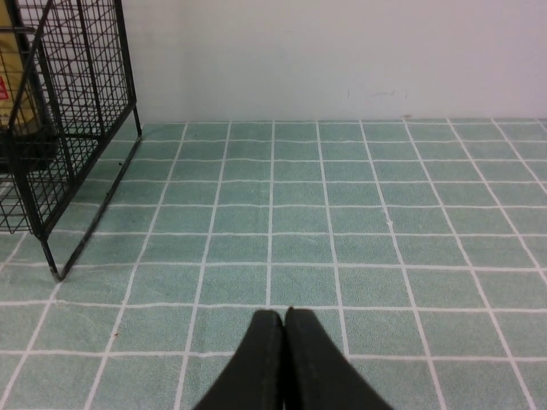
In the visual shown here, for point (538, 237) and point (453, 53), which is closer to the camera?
point (538, 237)

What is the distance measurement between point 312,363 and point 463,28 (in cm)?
51.4

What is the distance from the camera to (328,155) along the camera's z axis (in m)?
0.508

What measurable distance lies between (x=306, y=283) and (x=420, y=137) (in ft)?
0.835

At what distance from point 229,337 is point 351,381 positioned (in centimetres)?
24.5

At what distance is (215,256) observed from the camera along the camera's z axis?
385 millimetres

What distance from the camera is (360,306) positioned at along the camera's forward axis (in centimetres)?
34.0

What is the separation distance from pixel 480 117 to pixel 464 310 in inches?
12.26

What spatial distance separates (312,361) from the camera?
0.089 m

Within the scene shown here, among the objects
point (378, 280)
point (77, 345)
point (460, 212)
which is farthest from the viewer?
point (460, 212)

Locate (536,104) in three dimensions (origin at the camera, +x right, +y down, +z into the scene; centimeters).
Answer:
(28.6, -11.0, 57.2)

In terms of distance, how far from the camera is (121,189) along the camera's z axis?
46.6 centimetres

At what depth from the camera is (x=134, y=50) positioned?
0.538 m

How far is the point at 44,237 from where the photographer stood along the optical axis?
347 mm

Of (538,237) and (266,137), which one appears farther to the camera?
(266,137)

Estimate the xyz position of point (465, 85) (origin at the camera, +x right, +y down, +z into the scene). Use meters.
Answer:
(0.205, -0.128, 0.559)

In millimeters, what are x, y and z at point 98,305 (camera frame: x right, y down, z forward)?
(-117, 68, 345)

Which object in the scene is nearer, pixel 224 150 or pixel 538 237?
pixel 538 237

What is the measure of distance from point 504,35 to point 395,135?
0.472 ft

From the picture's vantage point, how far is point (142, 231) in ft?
1.354

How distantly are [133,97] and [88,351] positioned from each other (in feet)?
0.977

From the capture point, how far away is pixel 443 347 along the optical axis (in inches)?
12.23

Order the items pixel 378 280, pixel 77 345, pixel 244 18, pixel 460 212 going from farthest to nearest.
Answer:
pixel 244 18 > pixel 460 212 > pixel 378 280 > pixel 77 345
